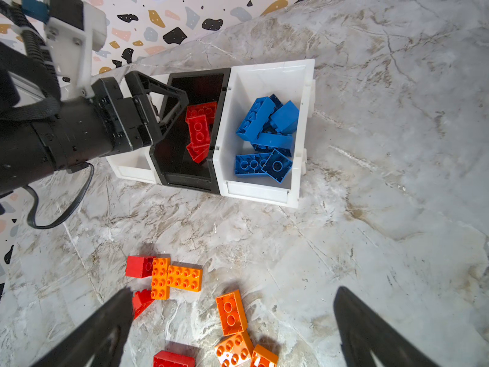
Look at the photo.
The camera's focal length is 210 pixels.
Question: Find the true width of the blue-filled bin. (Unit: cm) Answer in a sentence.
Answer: To fit around the blue-filled bin, the fingers should spread 11.8 cm.

